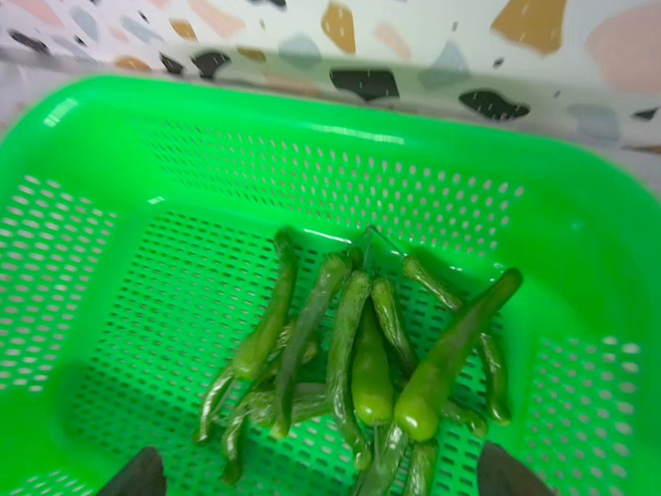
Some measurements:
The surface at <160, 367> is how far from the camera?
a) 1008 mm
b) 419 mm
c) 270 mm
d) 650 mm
c
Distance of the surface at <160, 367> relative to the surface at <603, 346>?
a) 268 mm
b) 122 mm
a
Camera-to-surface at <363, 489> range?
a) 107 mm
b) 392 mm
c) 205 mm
c
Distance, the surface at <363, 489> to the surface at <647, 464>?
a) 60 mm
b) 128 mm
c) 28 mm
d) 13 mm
b
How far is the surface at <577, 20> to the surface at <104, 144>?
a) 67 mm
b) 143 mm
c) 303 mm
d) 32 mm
c
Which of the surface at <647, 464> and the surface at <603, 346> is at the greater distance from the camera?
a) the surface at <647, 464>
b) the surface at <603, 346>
b
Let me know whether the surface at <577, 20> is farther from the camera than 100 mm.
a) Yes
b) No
a
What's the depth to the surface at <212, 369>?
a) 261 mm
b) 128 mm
a
